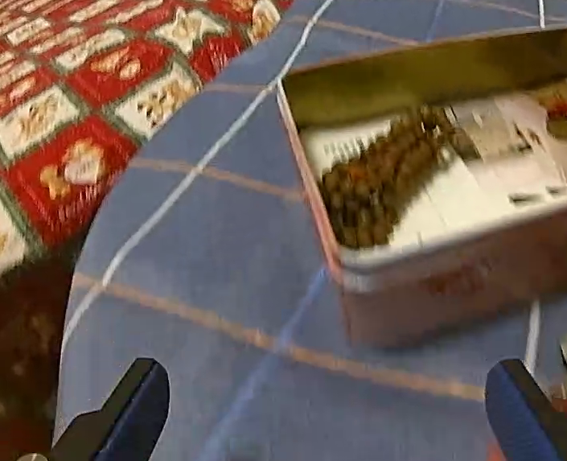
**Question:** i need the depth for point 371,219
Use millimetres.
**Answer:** 217

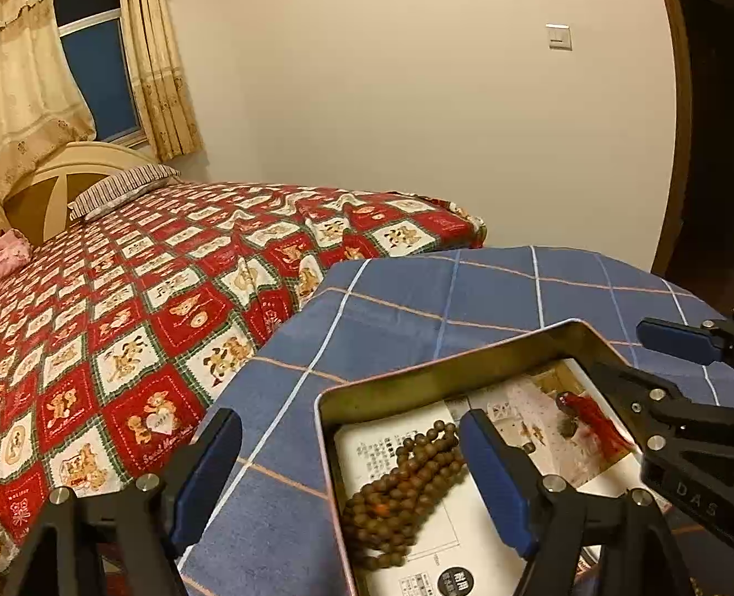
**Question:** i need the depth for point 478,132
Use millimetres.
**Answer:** 1232

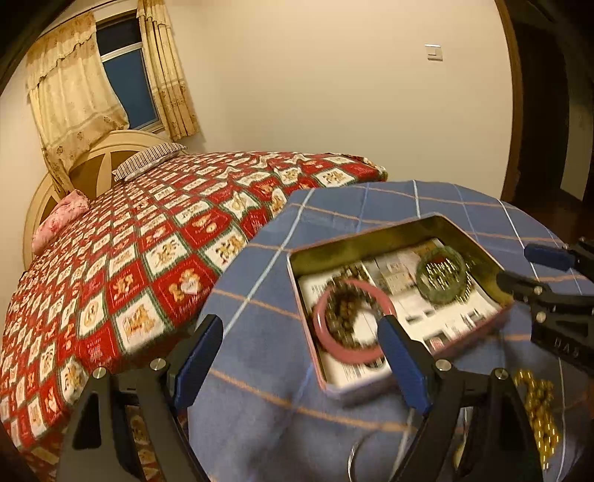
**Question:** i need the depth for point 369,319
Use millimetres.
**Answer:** 209

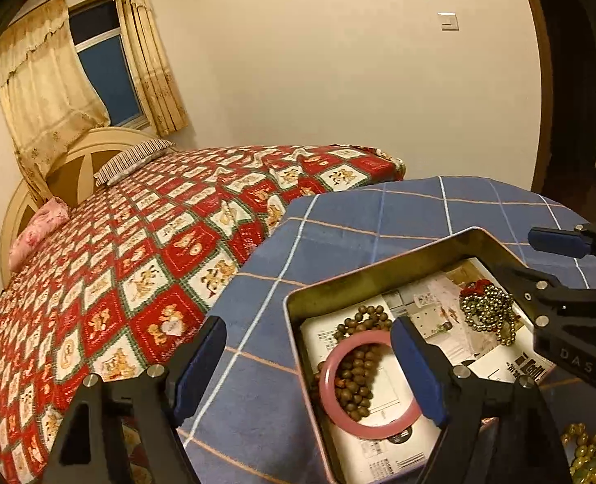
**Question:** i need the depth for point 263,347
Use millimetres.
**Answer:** 204

